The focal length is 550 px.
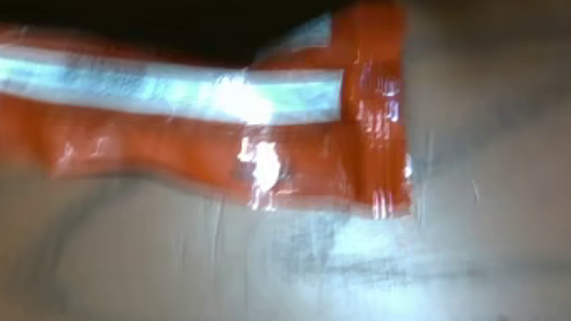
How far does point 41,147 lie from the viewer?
14.4cm

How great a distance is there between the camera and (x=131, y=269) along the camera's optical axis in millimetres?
173

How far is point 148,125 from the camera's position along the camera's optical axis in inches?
5.52

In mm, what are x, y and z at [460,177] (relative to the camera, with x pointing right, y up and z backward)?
(45, -5, -153)

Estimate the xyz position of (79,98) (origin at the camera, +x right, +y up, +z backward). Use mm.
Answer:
(-54, 16, -136)

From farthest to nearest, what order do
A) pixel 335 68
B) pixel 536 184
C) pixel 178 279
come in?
pixel 178 279 → pixel 536 184 → pixel 335 68

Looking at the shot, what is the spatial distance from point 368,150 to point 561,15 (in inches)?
2.05

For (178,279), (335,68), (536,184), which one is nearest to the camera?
(335,68)

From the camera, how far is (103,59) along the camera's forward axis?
0.134 meters

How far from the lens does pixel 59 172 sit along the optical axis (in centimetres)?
14.9

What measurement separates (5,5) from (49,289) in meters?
0.096

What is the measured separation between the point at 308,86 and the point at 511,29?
0.049m

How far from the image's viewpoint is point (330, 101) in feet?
0.439

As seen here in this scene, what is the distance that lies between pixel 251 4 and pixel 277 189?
0.159 ft

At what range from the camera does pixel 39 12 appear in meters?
0.145

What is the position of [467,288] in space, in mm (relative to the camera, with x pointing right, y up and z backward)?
(51, -37, -165)

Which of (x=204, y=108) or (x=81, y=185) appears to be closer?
(x=204, y=108)

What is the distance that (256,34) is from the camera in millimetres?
143

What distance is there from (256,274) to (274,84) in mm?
66

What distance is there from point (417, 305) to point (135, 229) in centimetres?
8.9

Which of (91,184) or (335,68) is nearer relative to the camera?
(335,68)

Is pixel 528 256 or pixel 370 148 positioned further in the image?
pixel 528 256

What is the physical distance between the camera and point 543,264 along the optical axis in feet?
0.524
